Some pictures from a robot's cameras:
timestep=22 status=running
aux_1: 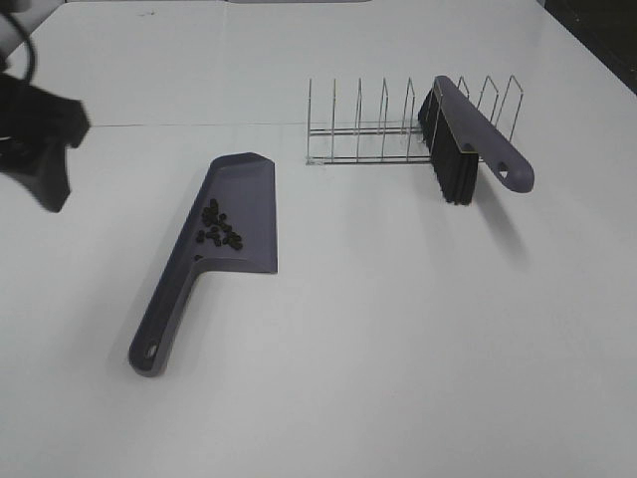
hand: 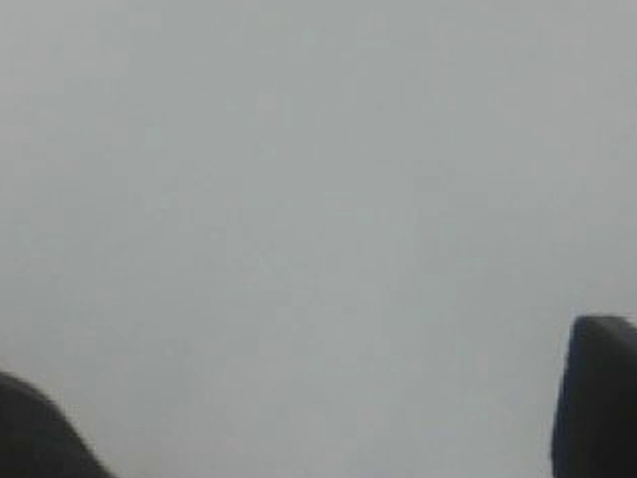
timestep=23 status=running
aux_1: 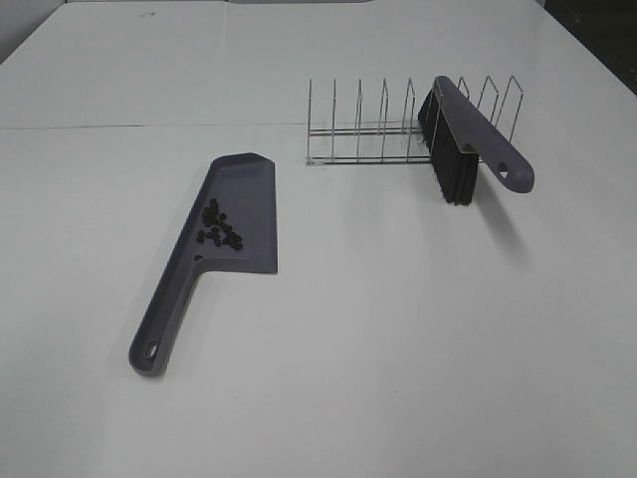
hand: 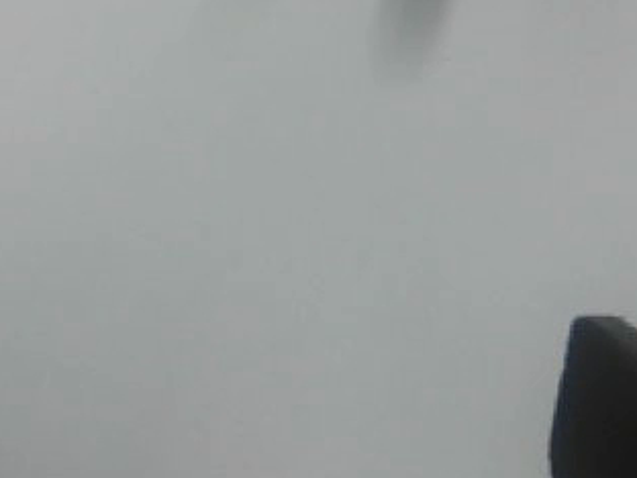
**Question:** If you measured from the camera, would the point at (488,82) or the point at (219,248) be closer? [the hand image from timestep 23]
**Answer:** point at (219,248)

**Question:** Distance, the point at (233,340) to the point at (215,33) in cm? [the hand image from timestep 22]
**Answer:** 14.0

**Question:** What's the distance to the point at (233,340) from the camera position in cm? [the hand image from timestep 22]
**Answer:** 37.5

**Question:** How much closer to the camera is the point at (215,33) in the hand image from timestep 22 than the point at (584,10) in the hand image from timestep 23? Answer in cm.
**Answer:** 8.6

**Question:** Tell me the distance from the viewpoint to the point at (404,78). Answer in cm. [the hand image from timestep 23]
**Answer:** 48.3

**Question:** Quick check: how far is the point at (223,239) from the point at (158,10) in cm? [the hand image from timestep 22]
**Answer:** 11.6

